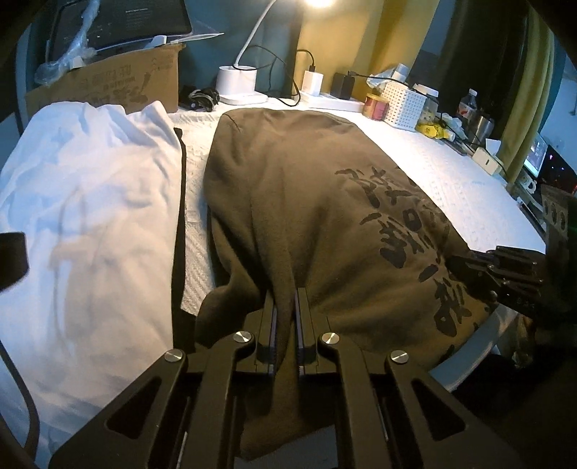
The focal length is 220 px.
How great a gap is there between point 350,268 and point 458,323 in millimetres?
105

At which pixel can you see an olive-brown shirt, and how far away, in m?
(307, 187), 0.179 m

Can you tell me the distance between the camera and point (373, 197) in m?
0.199

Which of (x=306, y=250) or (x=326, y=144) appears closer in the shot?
(x=306, y=250)

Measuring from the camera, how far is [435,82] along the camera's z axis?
670 millimetres

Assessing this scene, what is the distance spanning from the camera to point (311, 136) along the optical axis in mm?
269

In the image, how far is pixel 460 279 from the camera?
15.9 cm

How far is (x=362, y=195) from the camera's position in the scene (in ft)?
0.648

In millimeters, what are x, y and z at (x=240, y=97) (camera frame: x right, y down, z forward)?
(-93, -281, 376)

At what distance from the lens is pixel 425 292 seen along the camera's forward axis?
0.134 meters

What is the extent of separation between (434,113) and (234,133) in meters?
0.593

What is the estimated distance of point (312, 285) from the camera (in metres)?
0.128

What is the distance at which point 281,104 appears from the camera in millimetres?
411

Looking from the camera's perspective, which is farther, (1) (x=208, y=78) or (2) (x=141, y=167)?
(1) (x=208, y=78)

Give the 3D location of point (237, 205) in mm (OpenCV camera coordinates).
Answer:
(-34, -22, 149)

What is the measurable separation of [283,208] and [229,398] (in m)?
0.126

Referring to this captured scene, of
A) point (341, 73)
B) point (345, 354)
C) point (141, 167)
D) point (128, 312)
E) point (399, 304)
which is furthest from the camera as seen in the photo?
point (341, 73)

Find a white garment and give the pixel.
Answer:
(83,216)

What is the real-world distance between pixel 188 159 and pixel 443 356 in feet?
0.956

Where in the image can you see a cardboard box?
(108,87)
